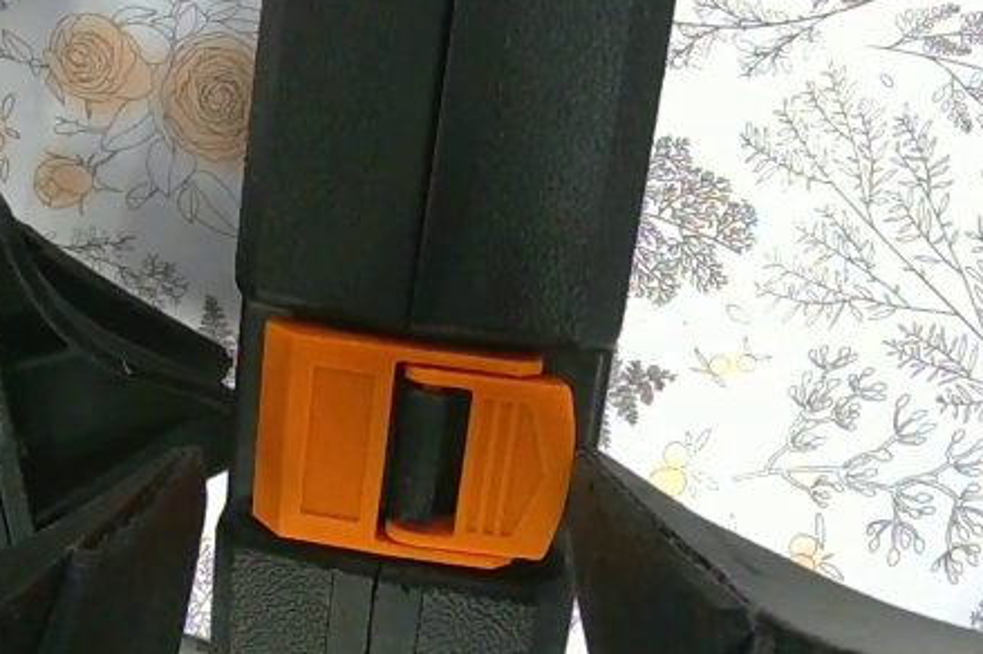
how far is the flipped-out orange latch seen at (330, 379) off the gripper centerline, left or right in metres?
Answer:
0.009 to the left
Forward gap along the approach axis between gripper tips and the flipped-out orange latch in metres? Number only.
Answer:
0.009
